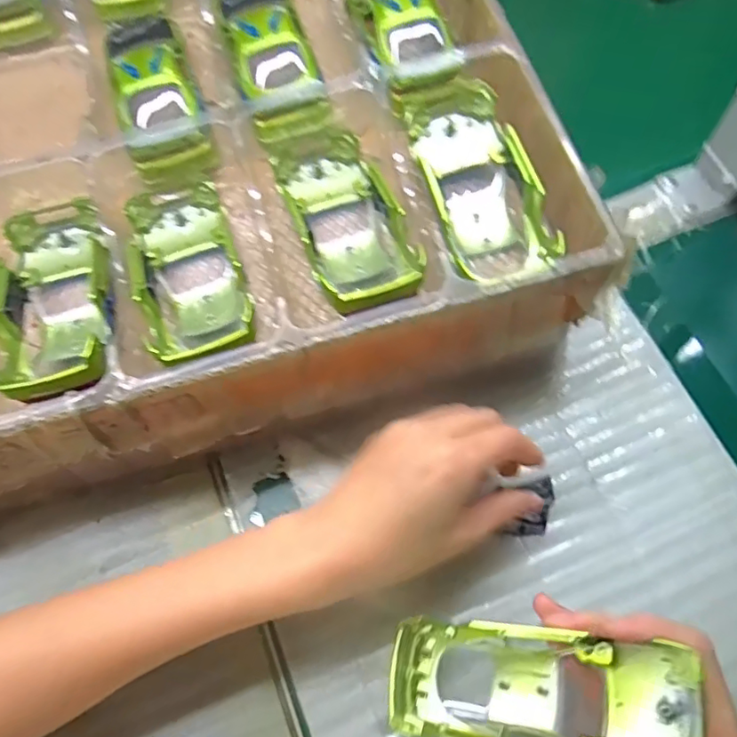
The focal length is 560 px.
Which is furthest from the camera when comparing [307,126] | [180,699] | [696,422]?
[307,126]

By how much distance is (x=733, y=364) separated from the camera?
422 mm

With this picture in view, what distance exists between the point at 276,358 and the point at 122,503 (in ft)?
0.49

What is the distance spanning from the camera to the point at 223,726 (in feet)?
0.90

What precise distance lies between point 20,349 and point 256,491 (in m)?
0.14

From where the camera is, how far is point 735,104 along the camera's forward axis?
0.37 meters

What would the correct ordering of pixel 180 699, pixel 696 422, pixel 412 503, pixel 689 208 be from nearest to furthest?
pixel 412 503 → pixel 180 699 → pixel 696 422 → pixel 689 208

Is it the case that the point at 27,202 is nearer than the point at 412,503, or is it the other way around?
the point at 412,503

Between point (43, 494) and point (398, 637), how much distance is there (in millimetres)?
217

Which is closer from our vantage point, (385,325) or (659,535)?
(385,325)

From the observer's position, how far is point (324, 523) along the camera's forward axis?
256 millimetres

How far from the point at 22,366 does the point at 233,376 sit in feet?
0.37

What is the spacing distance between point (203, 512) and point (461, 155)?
0.851 feet

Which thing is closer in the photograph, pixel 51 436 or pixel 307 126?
pixel 51 436

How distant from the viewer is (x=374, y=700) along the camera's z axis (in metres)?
0.27

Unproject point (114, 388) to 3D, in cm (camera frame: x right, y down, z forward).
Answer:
(-11.4, 1.1, 25.5)

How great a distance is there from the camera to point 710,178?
400 mm

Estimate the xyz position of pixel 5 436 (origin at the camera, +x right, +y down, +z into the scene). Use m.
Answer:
(-0.162, 0.032, 0.250)

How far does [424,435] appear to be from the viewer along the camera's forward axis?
0.26 m

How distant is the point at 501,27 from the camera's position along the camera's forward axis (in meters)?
0.35

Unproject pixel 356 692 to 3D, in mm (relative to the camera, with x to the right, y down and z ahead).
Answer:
(-7, 171, 274)

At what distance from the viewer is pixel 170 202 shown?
1.142 feet

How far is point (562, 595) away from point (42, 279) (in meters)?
0.34
